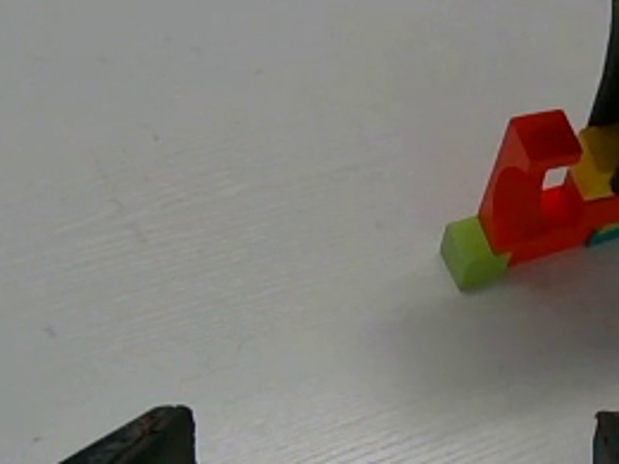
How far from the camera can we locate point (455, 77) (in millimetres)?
537

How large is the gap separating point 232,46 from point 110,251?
5.67 inches

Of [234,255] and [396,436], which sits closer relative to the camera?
[396,436]

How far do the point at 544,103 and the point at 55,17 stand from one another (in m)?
0.275

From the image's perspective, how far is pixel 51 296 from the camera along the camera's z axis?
455 mm

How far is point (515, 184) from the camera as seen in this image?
1.367 feet

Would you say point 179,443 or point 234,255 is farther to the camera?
point 234,255

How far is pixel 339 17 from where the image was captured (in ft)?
1.827

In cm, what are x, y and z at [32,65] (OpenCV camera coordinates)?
(-14.6, -8.7, 52.9)

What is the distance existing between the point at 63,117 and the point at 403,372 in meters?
0.224

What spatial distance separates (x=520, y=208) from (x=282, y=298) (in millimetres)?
122

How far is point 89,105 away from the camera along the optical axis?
51.6cm

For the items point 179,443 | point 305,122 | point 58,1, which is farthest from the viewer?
point 58,1

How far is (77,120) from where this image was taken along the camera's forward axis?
0.511 metres

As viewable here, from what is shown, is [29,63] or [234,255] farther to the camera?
[29,63]

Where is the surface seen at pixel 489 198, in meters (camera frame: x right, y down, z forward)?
(0.084, -0.015, 0.432)

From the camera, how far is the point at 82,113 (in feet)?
1.683

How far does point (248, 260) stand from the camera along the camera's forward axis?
1.539 ft

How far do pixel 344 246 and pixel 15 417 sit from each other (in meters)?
0.173

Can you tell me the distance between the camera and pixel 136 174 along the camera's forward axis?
494 millimetres

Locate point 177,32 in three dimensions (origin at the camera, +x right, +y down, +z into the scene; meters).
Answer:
(-0.072, -0.110, 0.545)

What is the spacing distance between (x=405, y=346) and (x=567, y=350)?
0.080 metres

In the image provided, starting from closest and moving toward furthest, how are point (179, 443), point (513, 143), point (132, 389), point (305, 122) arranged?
point (179, 443) → point (513, 143) → point (132, 389) → point (305, 122)
